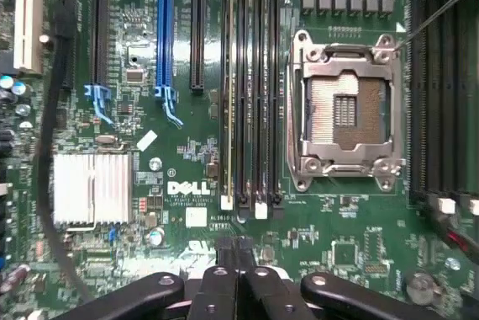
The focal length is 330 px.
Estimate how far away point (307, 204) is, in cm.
21.3
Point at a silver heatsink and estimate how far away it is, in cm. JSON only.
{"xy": [90, 188], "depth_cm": 19.7}
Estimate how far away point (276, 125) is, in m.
0.209
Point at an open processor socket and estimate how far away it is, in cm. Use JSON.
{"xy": [344, 109], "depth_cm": 21.3}
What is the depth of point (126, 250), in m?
0.206
